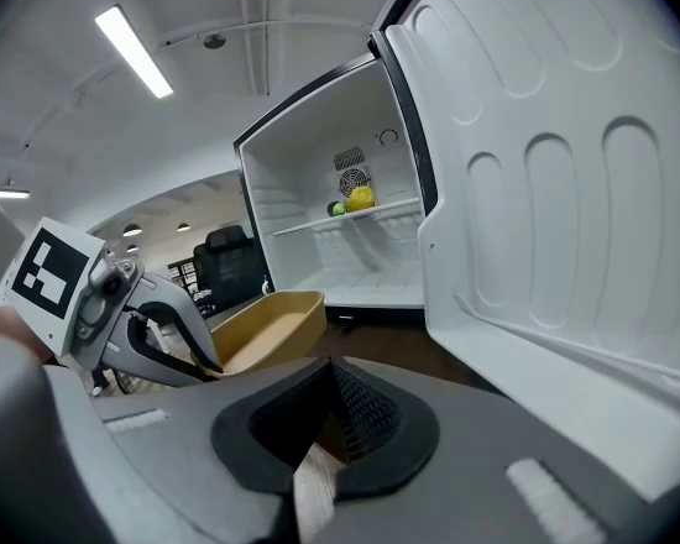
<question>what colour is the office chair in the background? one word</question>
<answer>Black</answer>
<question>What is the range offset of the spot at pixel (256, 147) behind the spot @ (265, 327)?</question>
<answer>146 millimetres.</answer>
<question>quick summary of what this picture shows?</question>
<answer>A wide-angle gripper view of an open, mostly empty fridge with a few round items on its shelf, a tan bin in front and a second gripper with a square marker at left.</answer>
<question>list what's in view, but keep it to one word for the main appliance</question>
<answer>Fridge</answer>
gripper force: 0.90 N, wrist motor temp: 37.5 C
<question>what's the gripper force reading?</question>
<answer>The gripper force is 0.90 N.</answer>
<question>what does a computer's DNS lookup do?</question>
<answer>Turns domain names into IP addresses</answer>
